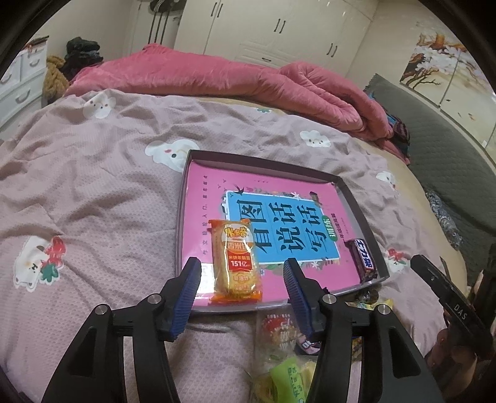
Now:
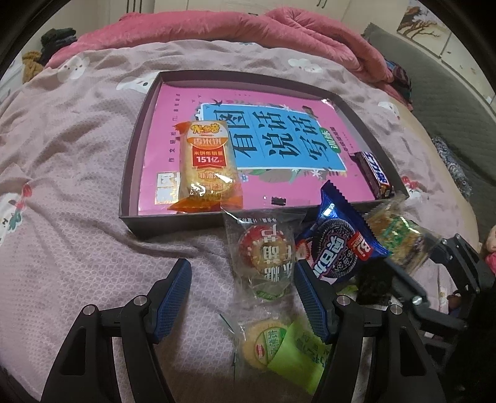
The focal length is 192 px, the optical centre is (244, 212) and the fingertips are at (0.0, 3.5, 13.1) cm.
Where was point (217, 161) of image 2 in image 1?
[246, 265]
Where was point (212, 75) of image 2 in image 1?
[236, 159]
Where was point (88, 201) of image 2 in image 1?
[136, 282]
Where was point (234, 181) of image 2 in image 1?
[257, 283]
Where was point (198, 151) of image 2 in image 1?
[232, 255]
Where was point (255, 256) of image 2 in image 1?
[274, 336]
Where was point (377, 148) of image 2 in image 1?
[368, 233]
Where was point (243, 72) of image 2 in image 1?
[263, 155]
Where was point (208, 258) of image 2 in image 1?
[237, 333]
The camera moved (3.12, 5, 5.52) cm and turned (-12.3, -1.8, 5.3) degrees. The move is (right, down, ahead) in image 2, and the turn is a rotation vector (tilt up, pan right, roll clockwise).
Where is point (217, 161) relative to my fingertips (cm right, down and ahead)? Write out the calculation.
Same point in image 1: (246, 265)
Lens distortion: small
Corrected for the turn = (246, 265) rotated by (12.3, 1.8, -5.3) degrees = (255, 222)
Shift in y = 222 - 161 = 61 px
Pixels from centre = 222 - 212 = 10 px
Depth = (focal length * move down - pixels from centre * move ahead) / shift = (192 * 5 - 10 * 5.52) / 61 = (960 - 55.2) / 61 = 904.8 / 61 = 14.8 cm
Right of the camera = (x - centre x) * depth / focal length = (217 - 244) * 14.8 / 192 = -2.1 cm
Down from the camera = (y - centre y) * depth / focal length = (161 - 212) * 14.8 / 192 = -3.9 cm
From the fingertips = (right, down, depth) - fingertips = (-2.1, -3.9, 14.8) - (0.0, 3.5, 13.1) = (-2.1, -7.4, 1.7) cm
Between the fingers? no
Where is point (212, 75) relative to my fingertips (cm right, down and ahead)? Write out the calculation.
Same point in image 1: (236, 159)
Lens distortion: too large to triangulate
Depth by eye ≈ 22.2 cm
Right of the camera ≈ -4.5 cm
Down from the camera ≈ -19.7 cm
From the fingertips = (right, down, depth) - fingertips = (-4.5, -19.7, 22.2) - (0.0, 3.5, 13.1) = (-4.5, -23.2, 9.1) cm
Between the fingers? no
